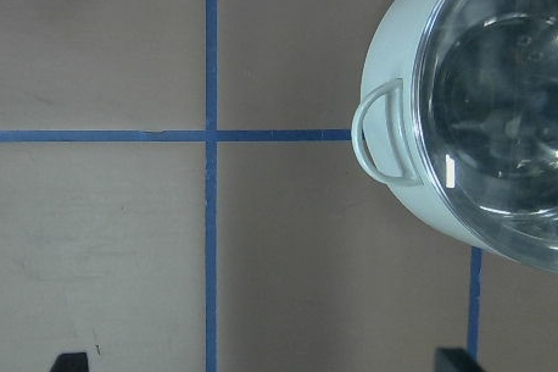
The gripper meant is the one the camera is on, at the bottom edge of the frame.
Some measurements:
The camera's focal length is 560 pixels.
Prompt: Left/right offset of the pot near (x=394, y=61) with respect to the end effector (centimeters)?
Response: Right by 11.7cm.

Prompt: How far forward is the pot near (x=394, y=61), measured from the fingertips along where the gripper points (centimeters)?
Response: 25.4cm.

